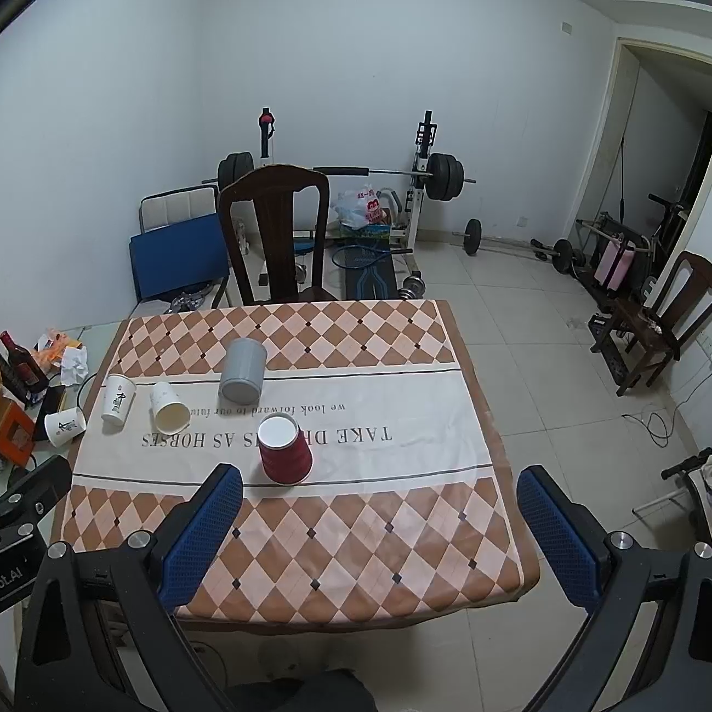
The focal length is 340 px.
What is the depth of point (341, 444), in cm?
57.7
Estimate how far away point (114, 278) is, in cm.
102.8
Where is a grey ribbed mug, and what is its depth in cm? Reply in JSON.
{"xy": [243, 374], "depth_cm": 56.6}
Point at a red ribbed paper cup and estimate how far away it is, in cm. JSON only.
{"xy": [285, 453], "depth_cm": 45.9}
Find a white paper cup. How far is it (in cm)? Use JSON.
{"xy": [169, 414], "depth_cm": 53.0}
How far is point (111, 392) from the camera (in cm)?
51.9
